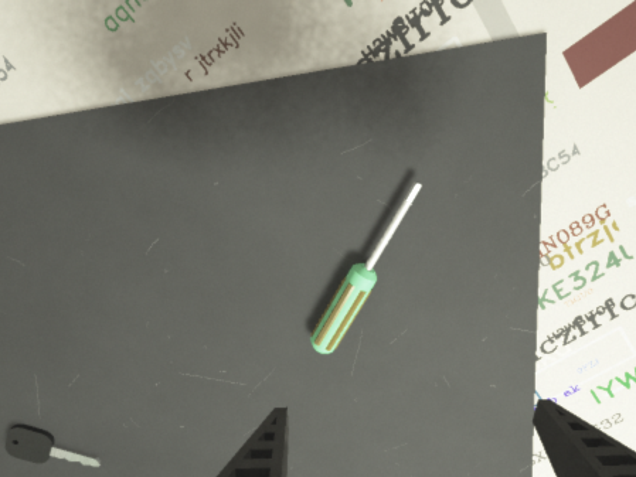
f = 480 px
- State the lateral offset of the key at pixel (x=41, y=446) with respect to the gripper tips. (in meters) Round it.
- Maybe 0.21 m left.
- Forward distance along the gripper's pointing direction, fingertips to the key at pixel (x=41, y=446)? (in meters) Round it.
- Something like 0.12 m.
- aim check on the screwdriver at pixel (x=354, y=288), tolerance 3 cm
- yes
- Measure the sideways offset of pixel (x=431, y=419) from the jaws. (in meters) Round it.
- I'd say 0.04 m right.
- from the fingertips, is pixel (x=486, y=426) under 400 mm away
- yes
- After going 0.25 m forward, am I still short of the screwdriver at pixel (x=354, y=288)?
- no
